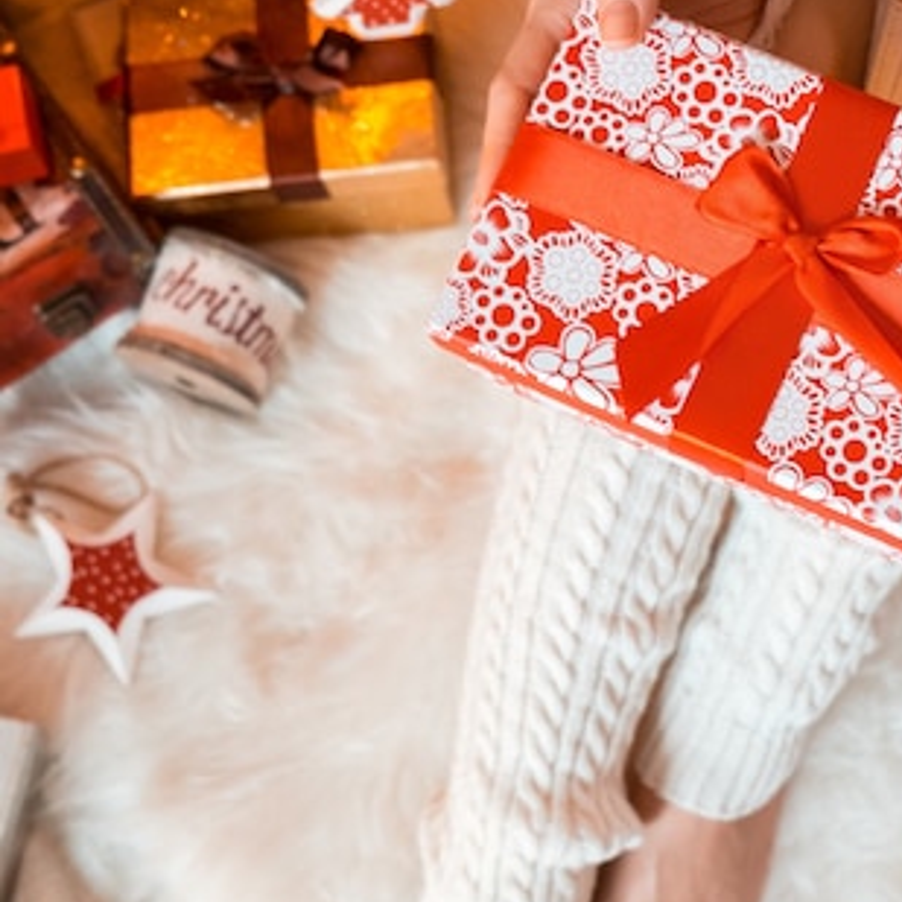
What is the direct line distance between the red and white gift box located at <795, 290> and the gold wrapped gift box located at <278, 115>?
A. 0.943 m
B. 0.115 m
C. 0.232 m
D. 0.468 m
D.
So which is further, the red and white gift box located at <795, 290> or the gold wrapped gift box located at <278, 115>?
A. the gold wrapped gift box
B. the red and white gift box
A.
